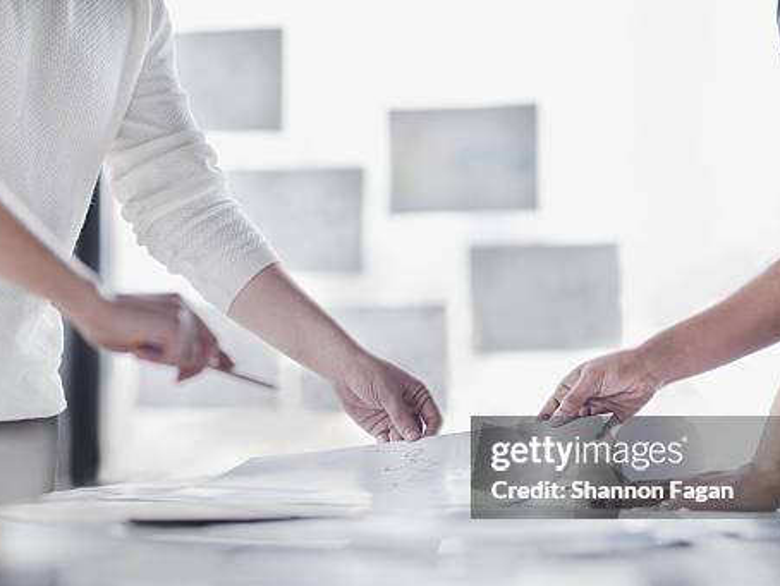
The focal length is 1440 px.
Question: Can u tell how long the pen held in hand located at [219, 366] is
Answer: Roughly 0.13 m.

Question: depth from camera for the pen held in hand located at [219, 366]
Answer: Approximately 1.31 m.

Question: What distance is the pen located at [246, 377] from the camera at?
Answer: Maybe 1.45 m.

